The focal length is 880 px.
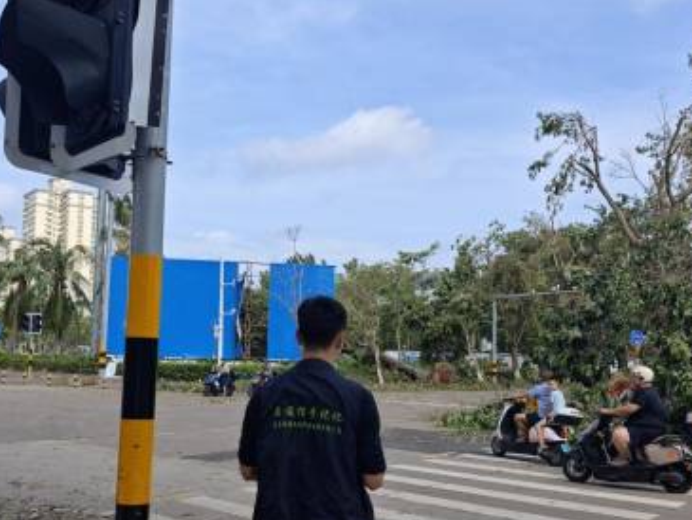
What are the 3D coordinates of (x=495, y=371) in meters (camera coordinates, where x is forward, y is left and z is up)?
(49.10, -8.29, -6.19)

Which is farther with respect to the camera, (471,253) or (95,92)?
(471,253)

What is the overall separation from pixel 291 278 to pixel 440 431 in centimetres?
2435

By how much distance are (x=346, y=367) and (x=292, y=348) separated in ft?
39.5

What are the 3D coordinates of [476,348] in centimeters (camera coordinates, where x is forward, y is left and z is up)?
(5423, -799, -544)

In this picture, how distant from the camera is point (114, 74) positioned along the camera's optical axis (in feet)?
8.88

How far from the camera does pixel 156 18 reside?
278 centimetres

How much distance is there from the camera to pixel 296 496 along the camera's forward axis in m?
2.88

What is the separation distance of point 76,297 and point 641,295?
122 ft

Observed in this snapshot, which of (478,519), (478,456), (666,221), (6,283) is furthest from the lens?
(6,283)

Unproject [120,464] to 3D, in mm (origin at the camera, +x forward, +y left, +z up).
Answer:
(2664, 702, -635)

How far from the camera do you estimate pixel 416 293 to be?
54430mm

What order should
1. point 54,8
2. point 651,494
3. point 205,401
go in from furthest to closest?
point 205,401 → point 651,494 → point 54,8

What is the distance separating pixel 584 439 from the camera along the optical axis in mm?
11783

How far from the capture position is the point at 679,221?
17.2 metres

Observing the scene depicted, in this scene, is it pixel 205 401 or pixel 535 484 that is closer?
pixel 535 484

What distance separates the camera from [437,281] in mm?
54391

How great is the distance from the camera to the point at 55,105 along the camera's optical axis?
2720 mm

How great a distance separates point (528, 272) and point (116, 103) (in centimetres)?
4545

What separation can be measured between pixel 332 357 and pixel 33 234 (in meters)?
77.4

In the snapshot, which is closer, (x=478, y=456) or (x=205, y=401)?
(x=478, y=456)

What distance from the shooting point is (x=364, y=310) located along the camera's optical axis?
49.4 meters

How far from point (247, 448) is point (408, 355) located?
55.6 m
